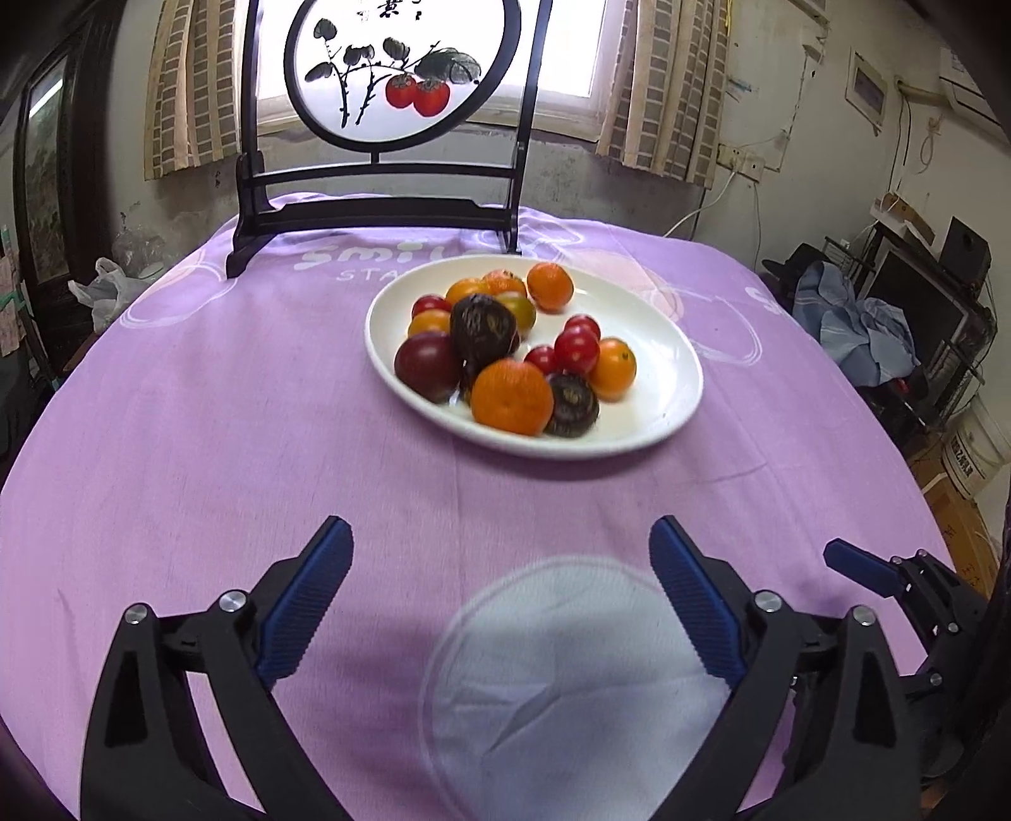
1. If the image were rotated by four quarter turns, would the white plate near (665,395) sit on the right or left?
right
2. Does a leftward nudge carry the purple cloth near (229,414) away from the centre or toward the centre of the image?
away from the centre
